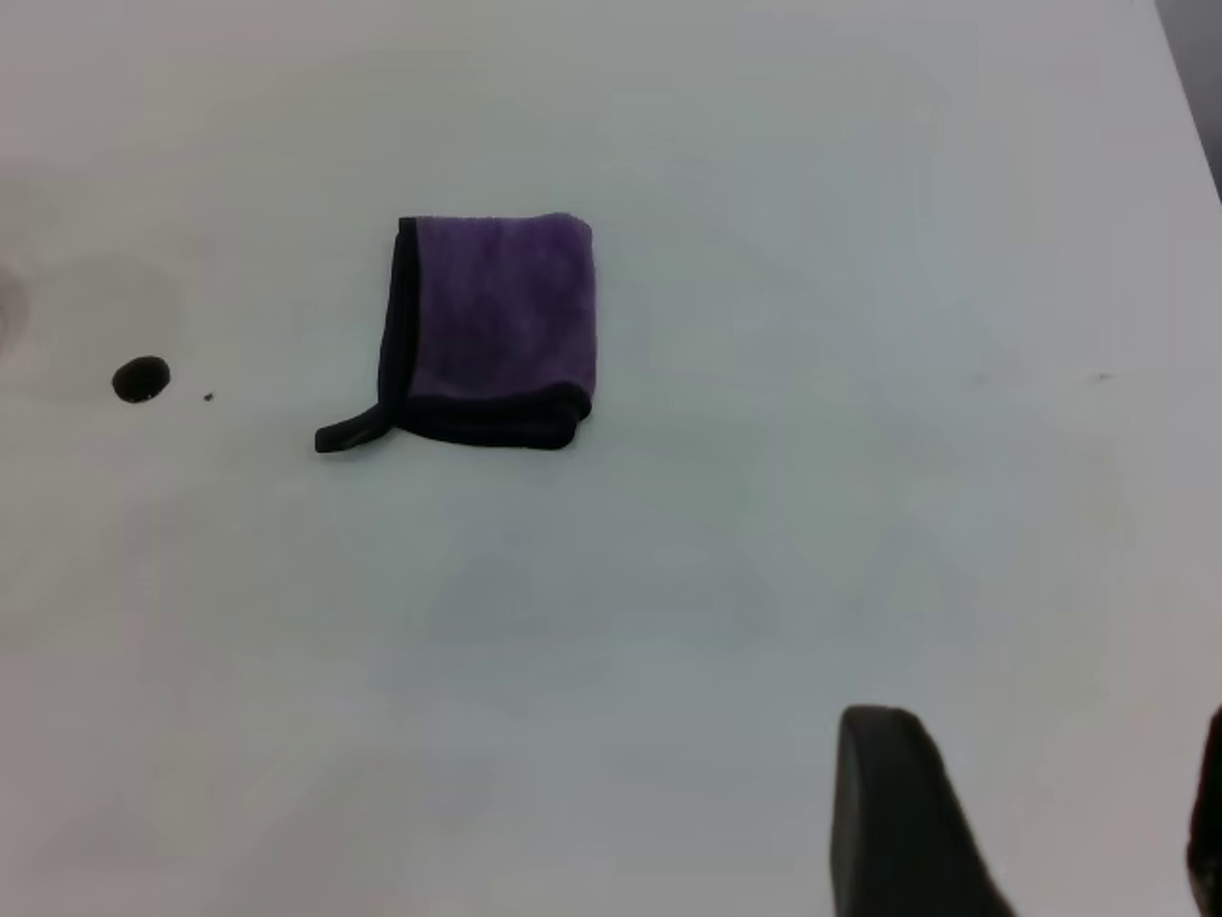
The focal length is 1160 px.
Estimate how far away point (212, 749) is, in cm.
47.8
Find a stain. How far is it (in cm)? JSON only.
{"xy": [142, 381], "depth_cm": 57.2}
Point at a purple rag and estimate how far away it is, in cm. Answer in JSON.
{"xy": [489, 348], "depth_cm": 56.5}
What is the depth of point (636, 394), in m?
0.566
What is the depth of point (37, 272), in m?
0.607
